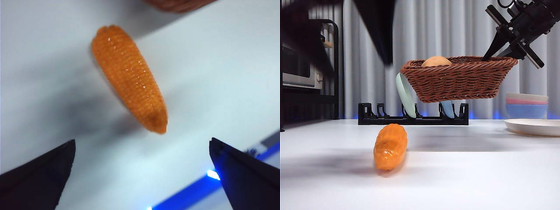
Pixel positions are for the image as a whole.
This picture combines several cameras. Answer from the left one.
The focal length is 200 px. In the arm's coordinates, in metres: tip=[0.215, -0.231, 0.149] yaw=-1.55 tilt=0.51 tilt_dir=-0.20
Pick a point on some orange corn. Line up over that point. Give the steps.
Orange corn: pixel (129, 77)
Spot straight below the gripper: (132, 139)
Offset right in the image ≈ -0.006 m
Offset up in the image ≈ 0.067 m
Image right, in the arm's axes = (cos(yaw), sin(yaw)) = (cos(-1.55), sin(-1.55)) = (0.021, -1.000)
Image up, in the arm's axes = (-sin(yaw), cos(yaw)) = (1.000, 0.021)
Move = offset right * image right + offset up * image up = -0.006 * (0.021, -1.000) + 0.067 * (1.000, 0.021) = (0.067, 0.007) m
Goal = tip + move = (0.215, -0.231) + (0.067, 0.007) = (0.282, -0.224) m
Length of the move = sqrt(0.067^2 + 0.007^2) = 0.067 m
Lined up already (within 0.02 m)? 0.067 >= 0.02, so no
